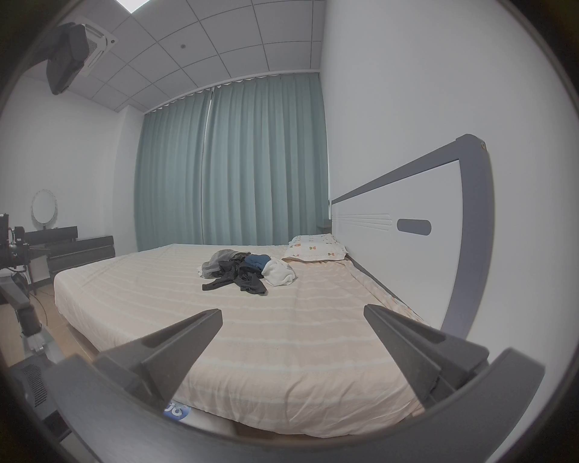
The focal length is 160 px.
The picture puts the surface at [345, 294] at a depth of 0.6 metres.
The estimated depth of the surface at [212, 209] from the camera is 2.0 metres.
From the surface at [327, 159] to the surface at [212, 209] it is 1.6 metres.
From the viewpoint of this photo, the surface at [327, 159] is 1.8 metres away.
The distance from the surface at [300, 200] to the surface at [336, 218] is 0.7 metres.
